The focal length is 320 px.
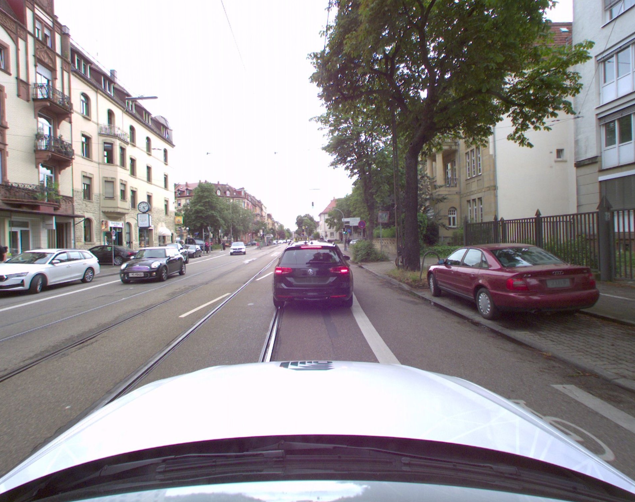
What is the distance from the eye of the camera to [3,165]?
18291 mm

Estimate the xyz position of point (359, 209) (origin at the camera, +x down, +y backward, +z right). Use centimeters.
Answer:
(-631, -4987, 634)

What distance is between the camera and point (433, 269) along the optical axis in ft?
29.5

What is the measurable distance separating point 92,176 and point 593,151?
113 ft

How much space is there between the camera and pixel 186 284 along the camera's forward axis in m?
11.8

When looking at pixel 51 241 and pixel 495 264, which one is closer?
pixel 495 264

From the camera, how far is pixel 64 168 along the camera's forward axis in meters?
22.6

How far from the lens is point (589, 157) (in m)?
16.3

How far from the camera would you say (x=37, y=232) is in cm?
2088

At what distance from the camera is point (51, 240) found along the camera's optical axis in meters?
22.2

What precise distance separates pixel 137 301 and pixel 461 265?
8104 millimetres

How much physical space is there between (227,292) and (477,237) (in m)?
12.2

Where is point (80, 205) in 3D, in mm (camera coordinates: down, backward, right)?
(-3612, -25021, -19222)

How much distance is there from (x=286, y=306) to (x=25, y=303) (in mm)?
8019

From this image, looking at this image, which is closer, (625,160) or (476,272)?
(476,272)

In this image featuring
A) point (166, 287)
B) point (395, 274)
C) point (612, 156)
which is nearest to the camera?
point (166, 287)

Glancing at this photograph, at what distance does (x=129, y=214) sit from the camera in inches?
1287

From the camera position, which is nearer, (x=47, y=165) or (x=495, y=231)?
(x=495, y=231)

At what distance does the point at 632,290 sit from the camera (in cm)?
797

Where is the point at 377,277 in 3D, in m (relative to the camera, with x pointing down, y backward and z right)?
(1.07, -13.86, 2.49)

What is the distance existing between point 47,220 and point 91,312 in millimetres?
19640

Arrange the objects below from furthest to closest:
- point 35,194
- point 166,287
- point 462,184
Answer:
point 462,184 → point 35,194 → point 166,287

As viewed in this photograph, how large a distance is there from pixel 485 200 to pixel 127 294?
24.9m
